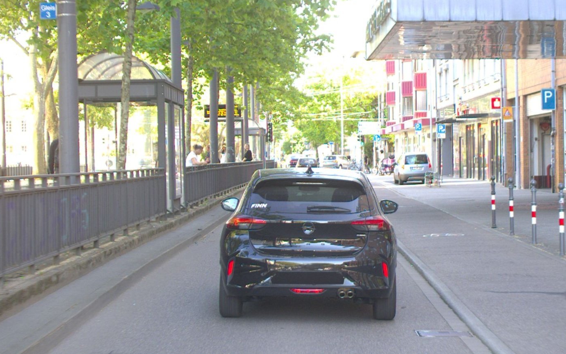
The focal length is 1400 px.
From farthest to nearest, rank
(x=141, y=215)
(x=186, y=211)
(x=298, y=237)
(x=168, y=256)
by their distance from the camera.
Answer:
(x=186, y=211), (x=141, y=215), (x=168, y=256), (x=298, y=237)

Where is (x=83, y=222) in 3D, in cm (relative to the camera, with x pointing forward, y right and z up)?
(1598, -227, -51)

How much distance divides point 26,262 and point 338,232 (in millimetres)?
2886

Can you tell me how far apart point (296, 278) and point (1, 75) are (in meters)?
54.6

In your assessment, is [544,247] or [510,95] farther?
[510,95]

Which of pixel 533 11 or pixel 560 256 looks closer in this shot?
pixel 560 256

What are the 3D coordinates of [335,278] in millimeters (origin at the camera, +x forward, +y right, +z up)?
(12410, 462, -896)

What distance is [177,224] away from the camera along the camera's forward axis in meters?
24.4

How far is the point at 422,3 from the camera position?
103 ft

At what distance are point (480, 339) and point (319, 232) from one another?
5.60 ft

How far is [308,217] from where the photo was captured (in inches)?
492

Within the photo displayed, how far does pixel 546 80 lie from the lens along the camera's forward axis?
5584cm

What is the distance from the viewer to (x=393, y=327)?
12.8 meters

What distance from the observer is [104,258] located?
16.4 m

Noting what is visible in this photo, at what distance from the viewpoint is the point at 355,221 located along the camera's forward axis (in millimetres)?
12530

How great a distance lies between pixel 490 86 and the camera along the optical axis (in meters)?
72.4

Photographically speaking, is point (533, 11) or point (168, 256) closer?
point (168, 256)

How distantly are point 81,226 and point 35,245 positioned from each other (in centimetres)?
266

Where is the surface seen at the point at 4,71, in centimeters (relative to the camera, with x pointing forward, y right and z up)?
(6707, -1325, 499)

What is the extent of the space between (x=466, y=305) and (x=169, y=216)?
10918 mm

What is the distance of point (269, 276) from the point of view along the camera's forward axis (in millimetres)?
12469

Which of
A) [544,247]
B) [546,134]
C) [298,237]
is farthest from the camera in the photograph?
[546,134]

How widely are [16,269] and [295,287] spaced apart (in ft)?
8.06
